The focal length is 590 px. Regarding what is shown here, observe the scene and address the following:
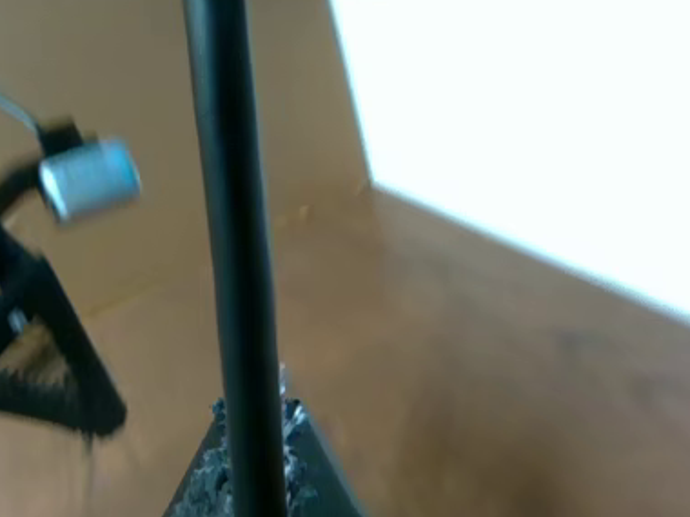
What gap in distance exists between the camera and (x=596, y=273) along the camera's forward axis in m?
0.709

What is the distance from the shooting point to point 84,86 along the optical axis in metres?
0.792

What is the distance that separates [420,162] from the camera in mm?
924

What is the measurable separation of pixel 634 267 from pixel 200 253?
62.5 cm

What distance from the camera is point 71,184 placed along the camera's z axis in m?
0.244

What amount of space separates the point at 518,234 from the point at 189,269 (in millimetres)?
507

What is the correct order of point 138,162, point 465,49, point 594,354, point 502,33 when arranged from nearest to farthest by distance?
point 594,354
point 502,33
point 465,49
point 138,162

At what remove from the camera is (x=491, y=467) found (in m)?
0.526

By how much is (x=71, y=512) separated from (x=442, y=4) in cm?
69.8

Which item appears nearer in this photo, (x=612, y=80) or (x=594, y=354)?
(x=612, y=80)

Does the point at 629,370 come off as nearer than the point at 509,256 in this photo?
Yes

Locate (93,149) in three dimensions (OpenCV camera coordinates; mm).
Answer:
(-114, -49, 252)

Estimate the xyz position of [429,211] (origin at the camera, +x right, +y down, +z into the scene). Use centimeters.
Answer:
(12.7, -7.4, 94.9)

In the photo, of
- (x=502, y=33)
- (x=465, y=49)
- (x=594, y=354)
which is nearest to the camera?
(x=594, y=354)

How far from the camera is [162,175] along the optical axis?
895 mm

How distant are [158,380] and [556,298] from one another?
0.479 meters

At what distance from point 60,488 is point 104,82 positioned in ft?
1.791

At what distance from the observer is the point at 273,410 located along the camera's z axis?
0.070 metres

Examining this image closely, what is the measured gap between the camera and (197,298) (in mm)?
880

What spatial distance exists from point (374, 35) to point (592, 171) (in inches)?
15.09

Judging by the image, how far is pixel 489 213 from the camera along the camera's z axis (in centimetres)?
83.3

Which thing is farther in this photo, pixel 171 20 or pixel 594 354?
pixel 171 20

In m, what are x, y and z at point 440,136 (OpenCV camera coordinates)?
(0.129, -0.170, 0.846)
